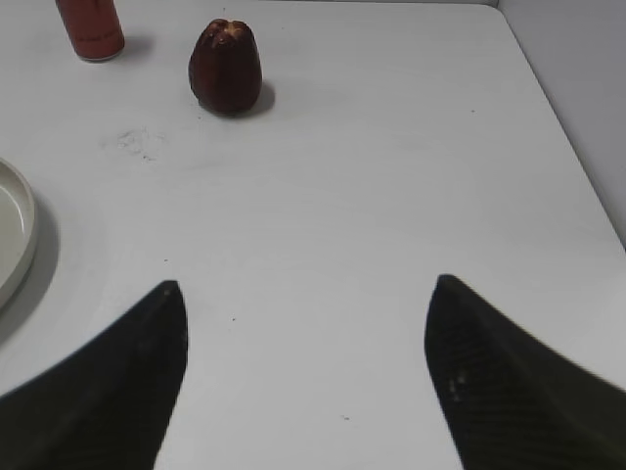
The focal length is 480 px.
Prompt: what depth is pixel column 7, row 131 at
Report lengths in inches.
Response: About 18.2in.

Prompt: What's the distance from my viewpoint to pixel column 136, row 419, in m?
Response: Its depth is about 0.088m.

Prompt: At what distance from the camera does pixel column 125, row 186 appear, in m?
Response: It's about 0.415m away.

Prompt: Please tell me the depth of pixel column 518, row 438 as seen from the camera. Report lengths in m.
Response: The depth is 0.076m.

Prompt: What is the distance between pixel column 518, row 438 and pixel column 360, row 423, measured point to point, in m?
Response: 0.229m or so.

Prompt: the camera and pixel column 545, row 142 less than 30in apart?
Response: yes

